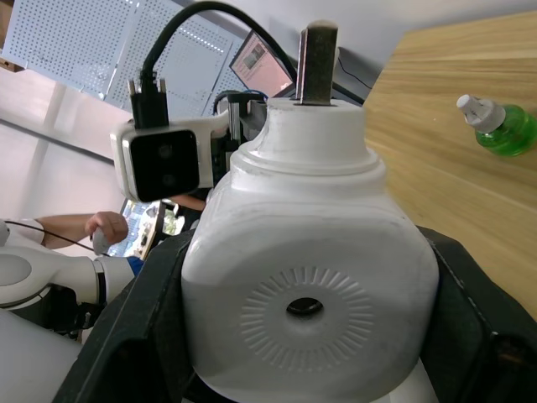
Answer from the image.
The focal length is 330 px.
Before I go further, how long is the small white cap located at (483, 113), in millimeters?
I'd say 42 mm.

